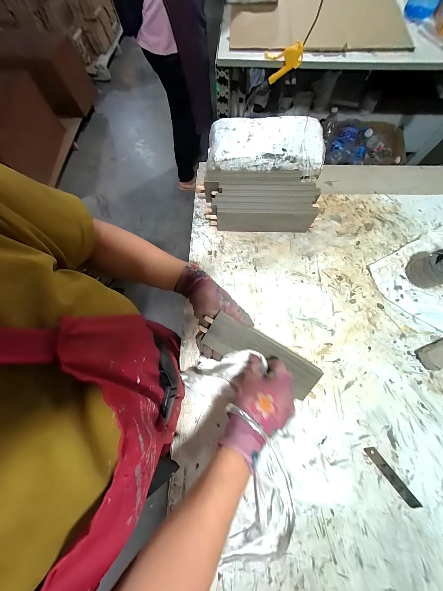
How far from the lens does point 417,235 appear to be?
17.39 inches

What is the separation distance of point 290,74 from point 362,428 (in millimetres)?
1128

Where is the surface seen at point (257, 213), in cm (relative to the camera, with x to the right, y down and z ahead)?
(7.3, -16.6, 40.4)

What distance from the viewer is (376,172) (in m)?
0.49

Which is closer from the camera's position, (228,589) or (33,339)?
(33,339)

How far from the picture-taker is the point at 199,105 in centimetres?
101.6

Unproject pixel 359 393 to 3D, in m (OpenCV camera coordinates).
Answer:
(0.250, 0.178, 0.360)

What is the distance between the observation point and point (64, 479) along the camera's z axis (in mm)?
140

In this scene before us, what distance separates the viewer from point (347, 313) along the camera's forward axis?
400 mm

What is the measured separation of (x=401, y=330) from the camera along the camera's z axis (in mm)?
390

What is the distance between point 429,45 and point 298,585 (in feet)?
4.47

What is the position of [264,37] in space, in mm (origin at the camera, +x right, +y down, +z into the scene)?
(186, -1115, 857)

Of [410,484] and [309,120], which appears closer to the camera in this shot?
[410,484]

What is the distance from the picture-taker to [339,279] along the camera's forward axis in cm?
42.1

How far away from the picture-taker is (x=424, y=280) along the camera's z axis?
1.272ft

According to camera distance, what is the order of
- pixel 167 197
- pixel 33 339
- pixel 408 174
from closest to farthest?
pixel 33 339 < pixel 408 174 < pixel 167 197

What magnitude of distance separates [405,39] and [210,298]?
3.997ft

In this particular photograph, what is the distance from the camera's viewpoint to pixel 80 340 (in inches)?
6.48

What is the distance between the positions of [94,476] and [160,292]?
1.22 meters

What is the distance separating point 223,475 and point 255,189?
46.5cm

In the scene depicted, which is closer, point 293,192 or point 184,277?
point 184,277

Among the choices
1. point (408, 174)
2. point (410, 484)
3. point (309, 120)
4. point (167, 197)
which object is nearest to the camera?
point (410, 484)

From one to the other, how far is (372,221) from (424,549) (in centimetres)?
58.0
